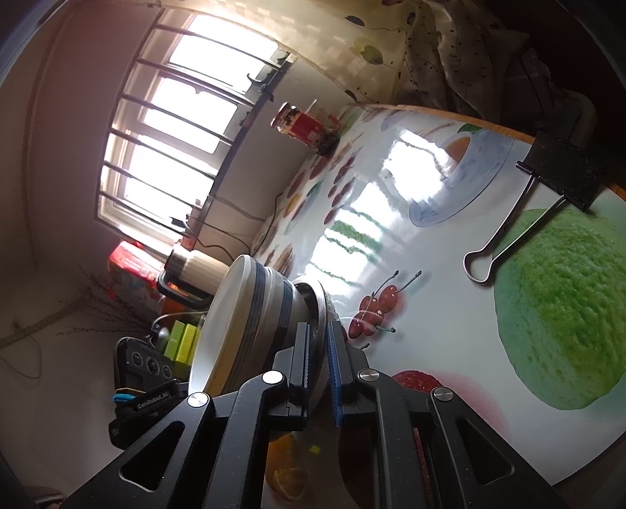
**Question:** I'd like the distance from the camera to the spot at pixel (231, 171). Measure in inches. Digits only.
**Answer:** 28.2

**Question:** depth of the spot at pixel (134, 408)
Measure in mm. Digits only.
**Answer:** 132

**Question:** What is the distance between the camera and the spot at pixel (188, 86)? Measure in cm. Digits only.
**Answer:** 59.4

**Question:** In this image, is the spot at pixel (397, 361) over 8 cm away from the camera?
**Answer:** Yes.

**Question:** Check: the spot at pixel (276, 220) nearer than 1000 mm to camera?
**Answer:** Yes.

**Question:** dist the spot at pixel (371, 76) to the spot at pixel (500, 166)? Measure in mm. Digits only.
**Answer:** 480

